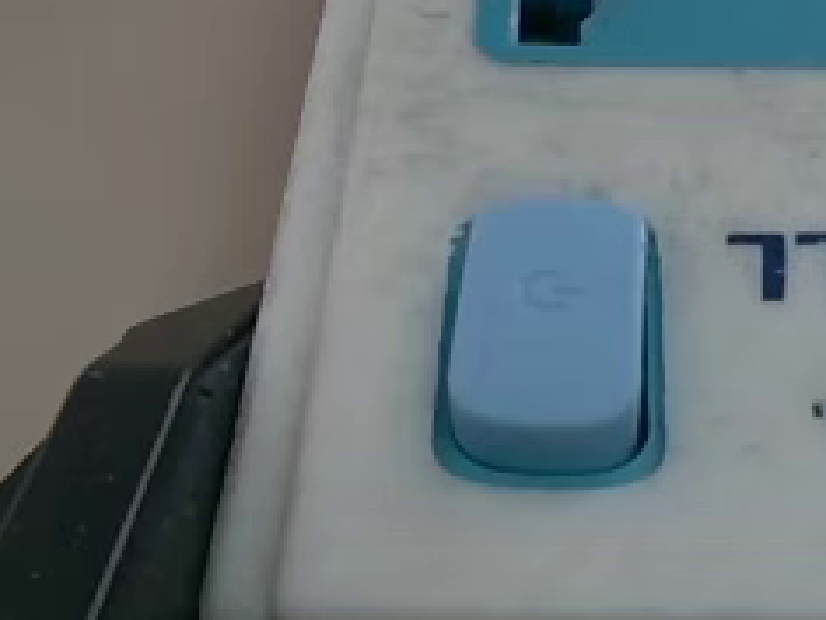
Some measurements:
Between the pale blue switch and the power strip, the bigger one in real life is the power strip.
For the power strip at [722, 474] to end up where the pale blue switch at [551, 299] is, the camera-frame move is 0.4 in to the left, 0.4 in up and 0.2 in forward.
